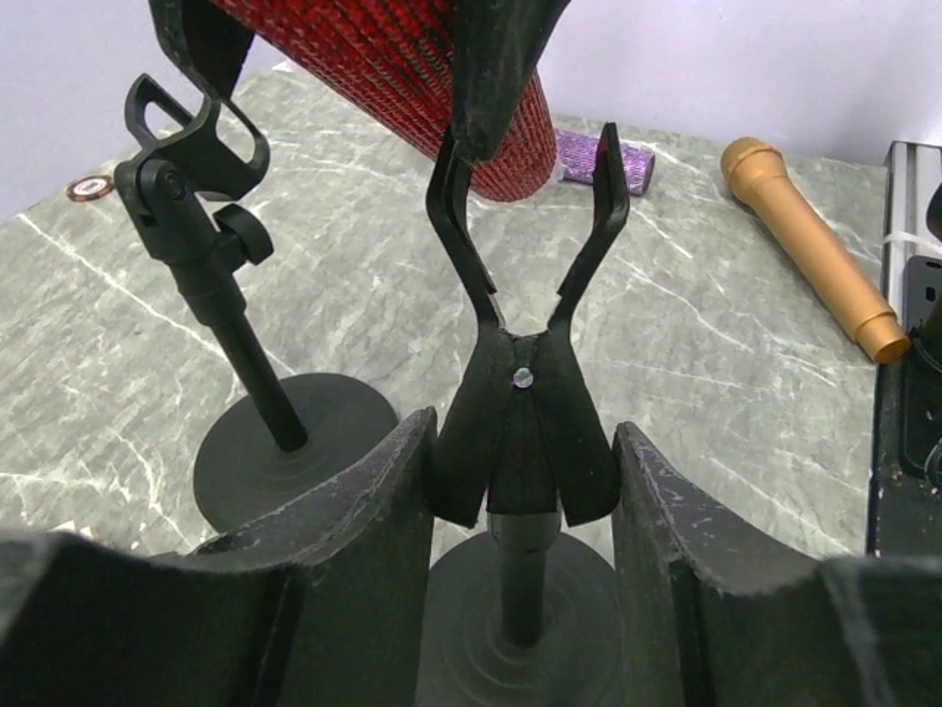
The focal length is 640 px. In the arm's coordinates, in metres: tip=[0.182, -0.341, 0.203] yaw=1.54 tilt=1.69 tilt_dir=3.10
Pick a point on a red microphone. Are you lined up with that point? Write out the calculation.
Red microphone: at (374, 44)
Going straight down, the gripper lands at: (531, 432)
Error right in the image: about -0.017 m
Error up in the image: about 0.000 m
Image right, in the arm's axes = (cos(yaw), sin(yaw)) = (cos(1.54), sin(1.54)) = (0.031, 1.000)
Image up, in the arm's axes = (-sin(yaw), cos(yaw)) = (-1.000, 0.031)
Move = error right * image right + error up * image up = -0.017 * (0.031, 1.000) + 0.000 * (-1.000, 0.031) = (-0.001, -0.017) m
Target = tip + move = (0.182, -0.341) + (-0.001, -0.017) = (0.181, -0.358) m
Length of the move = sqrt((-0.001)^2 + (-0.017)^2) = 0.017 m
Lined up (within 0.02 m)? 0.017 < 0.02, so yes
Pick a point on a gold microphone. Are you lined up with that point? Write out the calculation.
Gold microphone: at (752, 162)
Going straight down, the gripper lands at: (531, 432)
Error right in the image: about 0.157 m
Error up in the image: about 0.381 m
Image right, in the arm's axes = (cos(yaw), sin(yaw)) = (cos(1.54), sin(1.54)) = (0.031, 1.000)
Image up, in the arm's axes = (-sin(yaw), cos(yaw)) = (-1.000, 0.031)
Move = error right * image right + error up * image up = 0.157 * (0.031, 1.000) + 0.381 * (-1.000, 0.031) = (-0.376, 0.169) m
Target = tip + move = (0.182, -0.341) + (-0.376, 0.169) = (-0.194, -0.172) m
Length of the move = sqrt((-0.376)^2 + 0.169^2) = 0.412 m
Lined up (within 0.02 m)? 0.412 >= 0.02, so no
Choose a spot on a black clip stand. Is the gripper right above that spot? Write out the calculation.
Black clip stand: at (309, 420)
Going straight down, the gripper lands at: (531, 432)
Error right in the image: about -0.143 m
Error up in the image: about 0.144 m
Image right, in the arm's axes = (cos(yaw), sin(yaw)) = (cos(1.54), sin(1.54)) = (0.031, 1.000)
Image up, in the arm's axes = (-sin(yaw), cos(yaw)) = (-1.000, 0.031)
Move = error right * image right + error up * image up = -0.143 * (0.031, 1.000) + 0.144 * (-1.000, 0.031) = (-0.148, -0.139) m
Target = tip + move = (0.182, -0.341) + (-0.148, -0.139) = (0.034, -0.480) m
Length of the move = sqrt((-0.148)^2 + (-0.139)^2) = 0.203 m
Lined up (within 0.02 m)? 0.203 >= 0.02, so no
